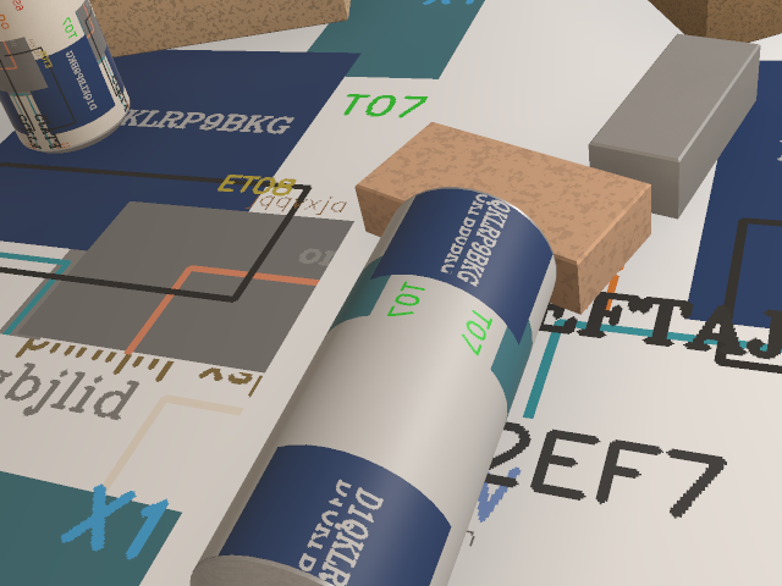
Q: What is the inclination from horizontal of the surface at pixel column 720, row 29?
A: 90°
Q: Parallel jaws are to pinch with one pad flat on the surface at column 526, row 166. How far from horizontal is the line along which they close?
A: 90°
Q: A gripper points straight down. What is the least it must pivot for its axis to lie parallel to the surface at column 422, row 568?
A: 21°
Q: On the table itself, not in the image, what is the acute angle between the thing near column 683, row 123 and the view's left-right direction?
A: 56°
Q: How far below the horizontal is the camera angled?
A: 41°
